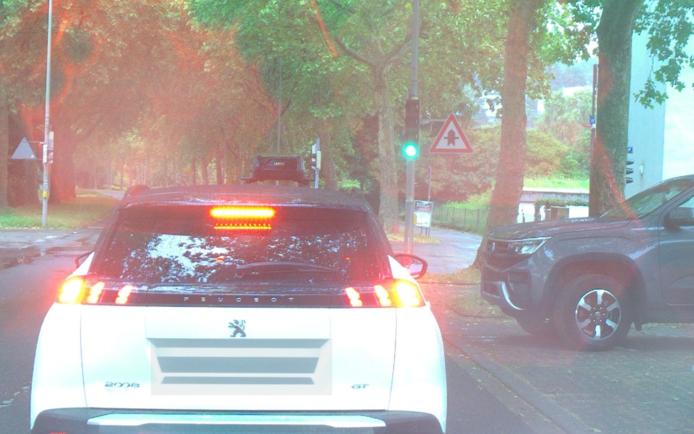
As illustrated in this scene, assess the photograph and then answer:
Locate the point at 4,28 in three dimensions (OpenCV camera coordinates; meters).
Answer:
(-12.27, -6.71, 54.21)

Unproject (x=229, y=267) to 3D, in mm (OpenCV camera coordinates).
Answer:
(-462, 196, 5963)

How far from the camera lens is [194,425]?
589 centimetres

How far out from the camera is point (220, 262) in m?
5.98

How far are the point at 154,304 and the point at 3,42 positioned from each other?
49.6m

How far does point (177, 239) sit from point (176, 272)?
131 millimetres

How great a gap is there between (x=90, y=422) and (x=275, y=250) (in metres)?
0.99

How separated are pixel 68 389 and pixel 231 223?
97 centimetres

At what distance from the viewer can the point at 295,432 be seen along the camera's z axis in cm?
595

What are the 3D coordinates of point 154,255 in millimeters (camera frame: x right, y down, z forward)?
(-758, 152, 5970)

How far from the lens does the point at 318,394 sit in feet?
19.6

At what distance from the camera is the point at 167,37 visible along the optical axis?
74.4m

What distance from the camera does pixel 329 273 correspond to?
6003 mm

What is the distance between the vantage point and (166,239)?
6.00 m

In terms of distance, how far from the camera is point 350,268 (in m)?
5.98

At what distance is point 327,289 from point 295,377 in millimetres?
365

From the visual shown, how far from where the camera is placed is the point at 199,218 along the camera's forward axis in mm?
6002

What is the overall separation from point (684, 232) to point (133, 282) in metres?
9.93
